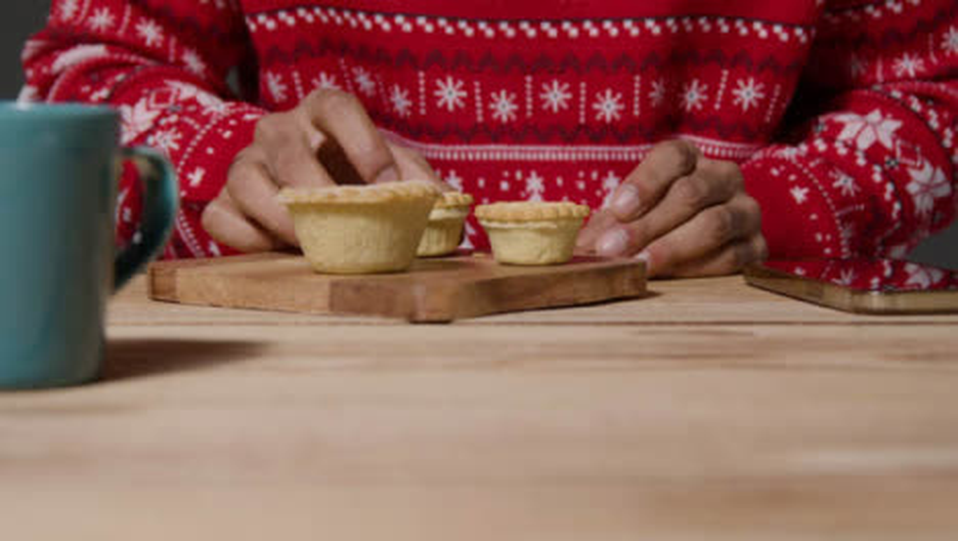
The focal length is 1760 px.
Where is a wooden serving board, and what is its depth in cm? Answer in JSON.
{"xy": [396, 292], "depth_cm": 78.8}
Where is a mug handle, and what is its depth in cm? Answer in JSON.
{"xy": [152, 212], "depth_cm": 67.2}
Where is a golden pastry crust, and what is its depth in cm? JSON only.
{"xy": [359, 193], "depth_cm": 85.3}
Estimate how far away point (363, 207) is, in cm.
85.0
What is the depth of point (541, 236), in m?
0.90
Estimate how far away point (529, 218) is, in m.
0.89
